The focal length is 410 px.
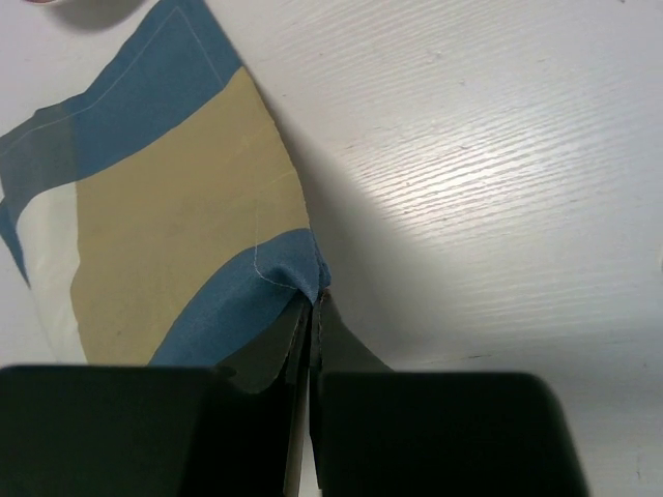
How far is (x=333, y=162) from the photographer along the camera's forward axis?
10.44 inches

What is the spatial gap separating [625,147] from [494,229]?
2.87 inches

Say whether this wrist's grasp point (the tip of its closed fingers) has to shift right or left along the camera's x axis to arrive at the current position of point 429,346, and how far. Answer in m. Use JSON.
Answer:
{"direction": "right", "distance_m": 0.064}

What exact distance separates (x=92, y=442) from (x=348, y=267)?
0.232 meters

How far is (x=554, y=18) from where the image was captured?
0.699 feet

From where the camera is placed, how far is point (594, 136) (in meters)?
0.206

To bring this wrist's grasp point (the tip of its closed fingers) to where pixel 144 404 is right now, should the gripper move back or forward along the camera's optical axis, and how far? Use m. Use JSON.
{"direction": "back", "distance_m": 0.117}

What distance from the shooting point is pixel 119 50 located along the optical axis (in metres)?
0.350

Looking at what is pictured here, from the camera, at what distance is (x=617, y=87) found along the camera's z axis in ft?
0.661

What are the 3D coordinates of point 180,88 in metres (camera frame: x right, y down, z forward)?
(-0.119, -0.131, 0.316)

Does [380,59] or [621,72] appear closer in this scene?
[621,72]

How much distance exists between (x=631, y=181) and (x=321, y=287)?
169mm

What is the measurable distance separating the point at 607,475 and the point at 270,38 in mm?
334

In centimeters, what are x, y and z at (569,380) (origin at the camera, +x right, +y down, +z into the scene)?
(12.4, 6.6, 21.0)

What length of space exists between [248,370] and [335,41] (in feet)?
0.817

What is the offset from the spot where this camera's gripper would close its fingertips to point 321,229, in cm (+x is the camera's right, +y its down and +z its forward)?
(0.0, -3.3, 11.9)

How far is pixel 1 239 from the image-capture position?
426mm

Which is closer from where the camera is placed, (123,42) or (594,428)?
(594,428)

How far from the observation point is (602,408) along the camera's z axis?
8.05 inches

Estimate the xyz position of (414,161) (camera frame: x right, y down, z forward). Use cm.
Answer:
(5.0, -5.6, 24.3)

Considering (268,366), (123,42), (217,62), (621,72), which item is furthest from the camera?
(123,42)

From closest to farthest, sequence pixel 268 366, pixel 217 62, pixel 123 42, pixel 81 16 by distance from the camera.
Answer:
pixel 268 366
pixel 217 62
pixel 123 42
pixel 81 16

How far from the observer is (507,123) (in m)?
0.222

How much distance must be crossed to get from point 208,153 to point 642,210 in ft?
0.896

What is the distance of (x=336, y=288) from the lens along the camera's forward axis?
10.40 inches

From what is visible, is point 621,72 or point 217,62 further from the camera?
point 217,62

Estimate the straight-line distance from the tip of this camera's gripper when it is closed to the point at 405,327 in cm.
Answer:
11.3
